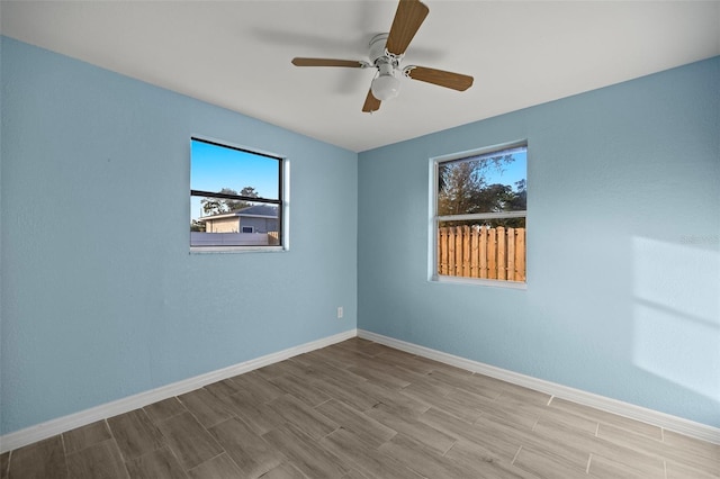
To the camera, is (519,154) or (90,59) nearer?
(90,59)

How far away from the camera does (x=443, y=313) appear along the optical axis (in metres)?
3.28

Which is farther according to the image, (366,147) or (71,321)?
(366,147)

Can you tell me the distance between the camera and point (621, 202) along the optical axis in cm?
232

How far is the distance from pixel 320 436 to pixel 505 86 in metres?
2.86

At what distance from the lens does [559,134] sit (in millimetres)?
2584

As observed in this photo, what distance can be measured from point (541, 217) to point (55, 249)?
3.62 m

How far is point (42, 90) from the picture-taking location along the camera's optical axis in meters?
1.95

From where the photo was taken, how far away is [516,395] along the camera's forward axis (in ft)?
8.44

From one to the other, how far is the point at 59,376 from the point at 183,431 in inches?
34.5

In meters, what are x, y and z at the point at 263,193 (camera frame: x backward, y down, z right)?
(-3.24, -0.48, -1.01)

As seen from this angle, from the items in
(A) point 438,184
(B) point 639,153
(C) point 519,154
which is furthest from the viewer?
(A) point 438,184

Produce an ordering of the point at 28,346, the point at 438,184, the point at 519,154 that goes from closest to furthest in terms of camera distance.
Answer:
the point at 28,346, the point at 519,154, the point at 438,184

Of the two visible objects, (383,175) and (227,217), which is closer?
(227,217)

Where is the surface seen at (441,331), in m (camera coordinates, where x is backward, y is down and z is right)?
(-3.29, 0.98, 0.87)

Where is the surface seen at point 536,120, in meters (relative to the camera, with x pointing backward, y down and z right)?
(-2.71, -1.04, 1.54)

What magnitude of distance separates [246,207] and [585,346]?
10.5 ft

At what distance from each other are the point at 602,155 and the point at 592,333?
1.39 meters

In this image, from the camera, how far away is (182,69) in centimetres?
218

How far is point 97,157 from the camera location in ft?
7.06

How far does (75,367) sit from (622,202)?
404 cm

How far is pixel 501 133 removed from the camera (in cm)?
291

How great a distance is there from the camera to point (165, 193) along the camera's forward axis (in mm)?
2477
